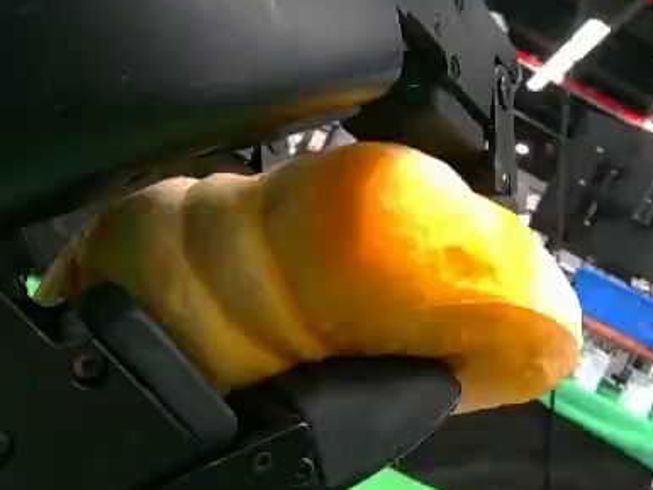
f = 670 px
Q: In this image, which is closer: the spot at pixel <29, 460> or the spot at pixel <441, 451>?
A: spot at pixel <29, 460>
Q: In this image, which is closer: the spot at pixel <463, 436> or the spot at pixel <161, 414>?
A: spot at pixel <161, 414>
Q: Determine the distance from the spot at pixel <441, 451> to the spot at pixel <29, 460>. [inches]
A: 33.0
